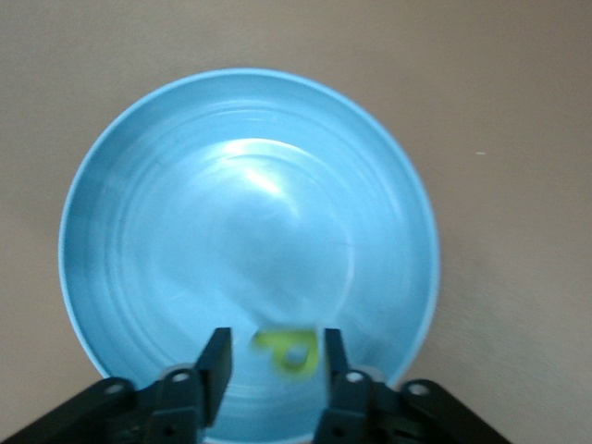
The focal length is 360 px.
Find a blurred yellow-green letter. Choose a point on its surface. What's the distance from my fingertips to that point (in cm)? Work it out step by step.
Where the fingertips would meet: at (276, 361), depth ≈ 16.4 cm
Blurred yellow-green letter: at (288, 350), depth ≈ 20.7 cm
Forward = object depth − fingertip depth = 20.7 − 16.4 = 4.3 cm
Right of the fingertips ≈ 0.4 cm
Down from the fingertips ≈ 1.0 cm
Total distance = √(forward² + right² + down²) = √(4.3² + 0.4² + 1.0²) = 4.4 cm
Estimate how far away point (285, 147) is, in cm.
19.8
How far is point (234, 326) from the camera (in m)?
0.21
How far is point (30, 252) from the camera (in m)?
0.22
